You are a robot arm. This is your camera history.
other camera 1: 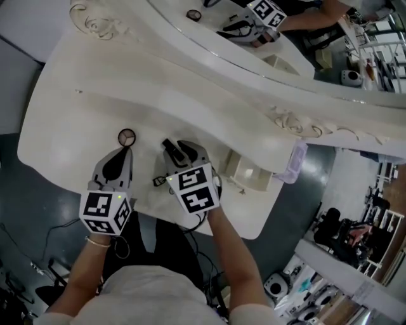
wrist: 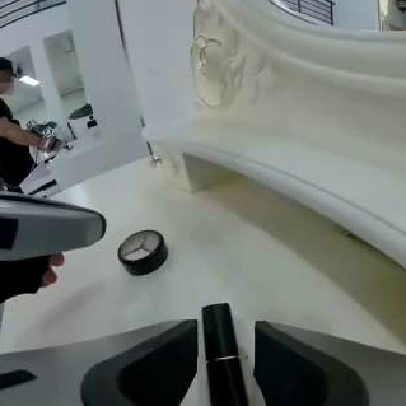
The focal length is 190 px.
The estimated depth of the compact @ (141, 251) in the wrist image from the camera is 0.18 m.
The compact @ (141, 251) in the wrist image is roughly 0.05 m across.
